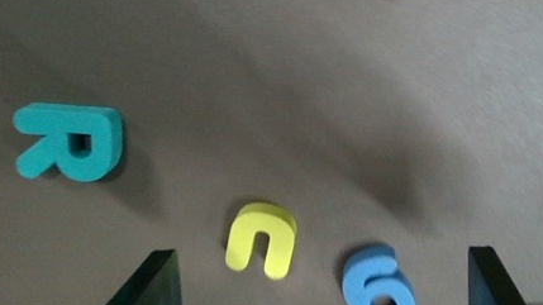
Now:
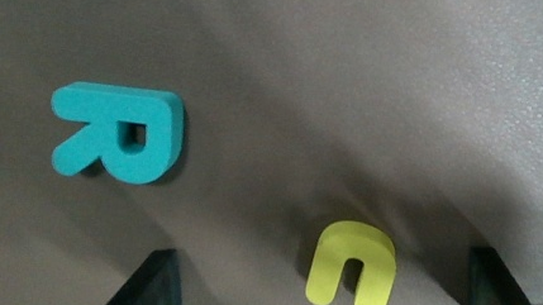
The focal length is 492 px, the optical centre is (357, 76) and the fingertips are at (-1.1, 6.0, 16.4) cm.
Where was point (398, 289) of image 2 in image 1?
[297, 250]
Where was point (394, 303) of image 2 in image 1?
[295, 262]
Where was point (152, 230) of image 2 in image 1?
[101, 219]
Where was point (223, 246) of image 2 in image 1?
[158, 229]
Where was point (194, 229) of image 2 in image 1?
[134, 217]
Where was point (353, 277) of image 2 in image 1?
[262, 246]
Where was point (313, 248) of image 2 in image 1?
[229, 225]
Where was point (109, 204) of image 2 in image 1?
[65, 200]
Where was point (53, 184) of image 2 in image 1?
[18, 186]
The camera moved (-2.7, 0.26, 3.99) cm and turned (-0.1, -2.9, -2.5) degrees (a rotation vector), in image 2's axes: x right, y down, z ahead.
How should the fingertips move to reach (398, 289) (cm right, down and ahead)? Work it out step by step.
Same point in image 1: (297, 250)
Lens distortion: small
Corrected for the turn = (297, 250) rotated by (0.1, 2.9, 2.5) degrees = (315, 246)
Disparity in x = 315 - 398 = -83 px
Pixels from centre = 315 - 357 = -42 px
Depth = (focal length * move right - pixels from centre * move ahead) / disparity = (492 * (-2.7) - (-42) * 3.99) / (-83) = (-1328.4 - (-167.58)) / (-83) = -1160.82 / (-83) = 14.0 cm
Right of the camera = (x - centre x) * depth / focal length = (398 - 357) * 14.0 / 492 = 1.2 cm
Down from the camera = (y - centre y) * depth / focal length = (289 - 76) * 14.0 / 492 = 6.1 cm
From the fingertips = (right, down, depth) - fingertips = (1.2, 6.1, 14.0) - (-1.1, 6.0, 16.4) = (2.3, 0.1, -2.4) cm
Between the fingers? maybe
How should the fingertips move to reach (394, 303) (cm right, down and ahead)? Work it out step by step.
Same point in image 1: (295, 262)
Lens distortion: small
Corrected for the turn = (295, 262) rotated by (0.1, 2.9, 2.5) degrees = (312, 258)
Disparity in x = 312 - 394 = -82 px
Pixels from centre = 312 - 357 = -45 px
Depth = (focal length * move right - pixels from centre * move ahead) / disparity = (492 * (-2.7) - (-45) * 3.99) / (-82) = (-1328.4 - (-179.55)) / (-82) = -1148.85 / (-82) = 14.0 cm
Right of the camera = (x - centre x) * depth / focal length = (394 - 357) * 14.0 / 492 = 1.1 cm
Down from the camera = (y - centre y) * depth / focal length = (303 - 76) * 14.0 / 492 = 6.5 cm
From the fingertips = (right, down, depth) - fingertips = (1.1, 6.5, 14.0) - (-1.1, 6.0, 16.4) = (2.2, 0.5, -2.4) cm
Between the fingers? maybe
